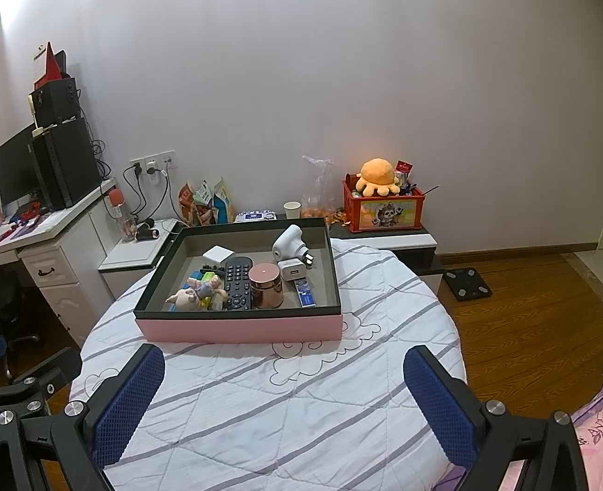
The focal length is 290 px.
Between the round table at pixel <278, 413> and the pig figurine at pixel <195, 295>, the nearer to the camera turns out to be the round table.
When the scale at pixel <466, 285> and the low cabinet at pixel <380, 239> are compared by camera distance, the farther is the scale.
Of the black remote at pixel <237, 285> and pixel <49, 348>, the camera is farther from pixel <49, 348>.
In the depth comparison of pixel <487, 271> and the blue box at pixel <304, 293>, the closer one is the blue box at pixel <304, 293>.
Measured from the camera, the pink box at pixel <241, 327> is 34.5 centimetres away.
Comparing pixel <209, 238> and the rose-gold jar at pixel <267, 286>, the smaller distance from the camera belongs to the rose-gold jar at pixel <267, 286>.
